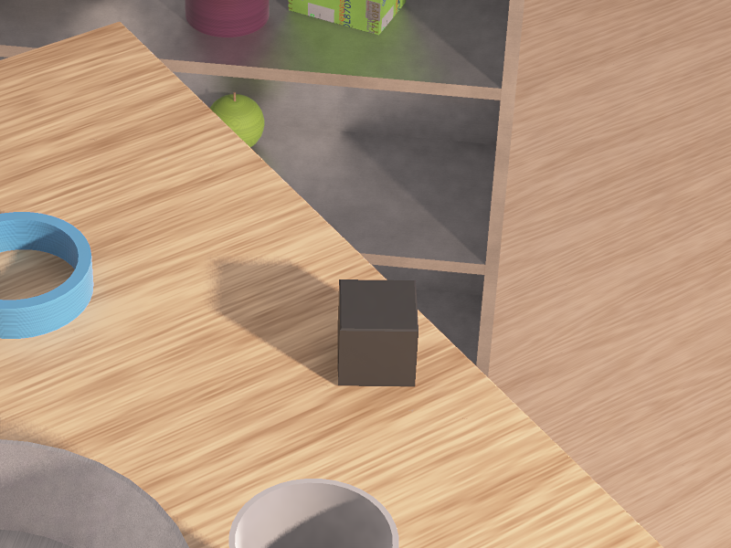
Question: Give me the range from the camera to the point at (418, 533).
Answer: About 1119 mm

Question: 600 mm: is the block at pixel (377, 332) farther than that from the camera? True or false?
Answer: True

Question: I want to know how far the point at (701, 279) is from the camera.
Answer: About 2417 mm

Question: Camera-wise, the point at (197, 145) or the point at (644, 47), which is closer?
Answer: The point at (197, 145)

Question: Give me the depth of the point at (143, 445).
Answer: About 1164 mm

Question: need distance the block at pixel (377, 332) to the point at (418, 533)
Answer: About 125 mm

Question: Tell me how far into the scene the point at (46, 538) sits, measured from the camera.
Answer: About 1103 mm

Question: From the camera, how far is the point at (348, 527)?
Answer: About 1024 mm

